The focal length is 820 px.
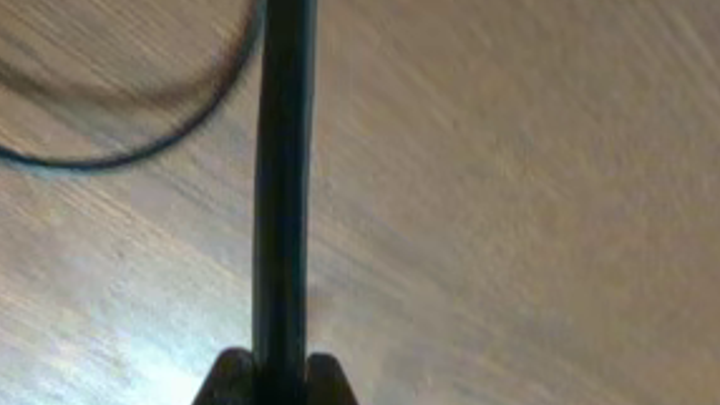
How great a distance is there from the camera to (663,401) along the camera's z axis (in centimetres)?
46.5

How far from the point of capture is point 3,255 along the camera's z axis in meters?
0.278

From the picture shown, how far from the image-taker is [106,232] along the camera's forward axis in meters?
0.291

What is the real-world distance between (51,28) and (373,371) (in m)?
0.203

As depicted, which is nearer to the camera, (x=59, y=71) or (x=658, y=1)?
(x=59, y=71)

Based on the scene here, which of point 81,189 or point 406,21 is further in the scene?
point 406,21

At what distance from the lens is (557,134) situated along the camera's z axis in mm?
360

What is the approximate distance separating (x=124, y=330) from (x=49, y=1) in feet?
0.421

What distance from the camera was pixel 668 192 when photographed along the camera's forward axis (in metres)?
0.403

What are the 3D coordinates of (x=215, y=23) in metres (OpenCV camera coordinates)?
(-0.050, -0.062, 0.276)

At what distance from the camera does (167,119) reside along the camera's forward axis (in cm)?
28.3

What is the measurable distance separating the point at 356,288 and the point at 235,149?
0.085 m

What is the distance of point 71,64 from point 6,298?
0.290 feet

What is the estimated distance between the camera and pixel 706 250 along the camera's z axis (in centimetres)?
43.1

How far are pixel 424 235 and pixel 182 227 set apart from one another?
4.12 inches

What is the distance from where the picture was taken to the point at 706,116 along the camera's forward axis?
394mm

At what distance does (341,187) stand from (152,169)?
3.00 inches

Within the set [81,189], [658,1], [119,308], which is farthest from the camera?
[658,1]

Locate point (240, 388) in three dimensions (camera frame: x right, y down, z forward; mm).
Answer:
(-12, 18, 82)

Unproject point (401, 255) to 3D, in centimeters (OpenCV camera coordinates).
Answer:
(1.7, 2.1, 35.1)

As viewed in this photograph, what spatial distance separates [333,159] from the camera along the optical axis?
0.318m

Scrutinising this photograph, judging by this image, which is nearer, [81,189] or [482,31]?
[81,189]

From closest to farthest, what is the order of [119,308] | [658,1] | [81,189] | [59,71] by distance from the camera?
[59,71], [81,189], [119,308], [658,1]
